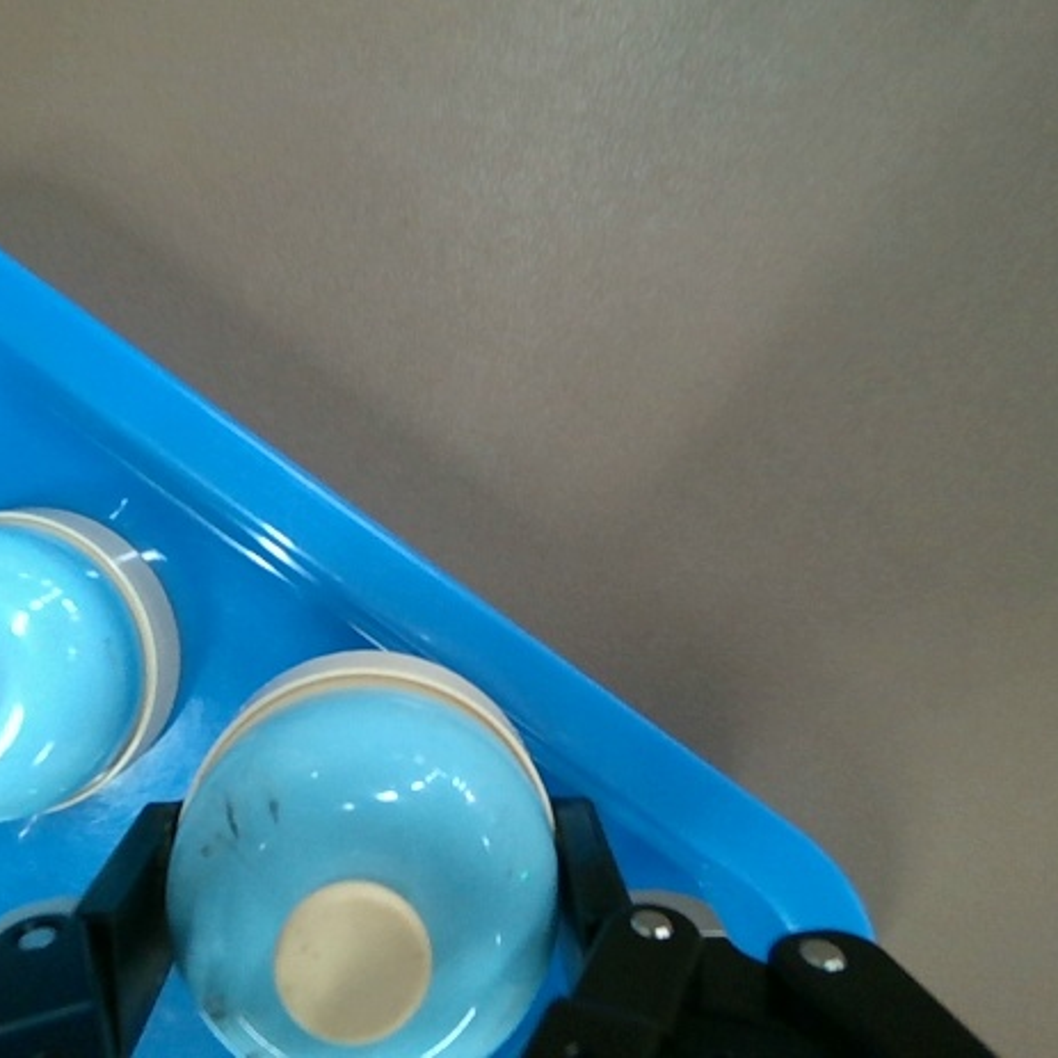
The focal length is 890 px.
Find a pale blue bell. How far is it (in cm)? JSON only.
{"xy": [357, 864], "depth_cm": 11.3}
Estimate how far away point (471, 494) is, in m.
0.189
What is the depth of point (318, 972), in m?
0.107
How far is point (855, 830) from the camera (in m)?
0.188
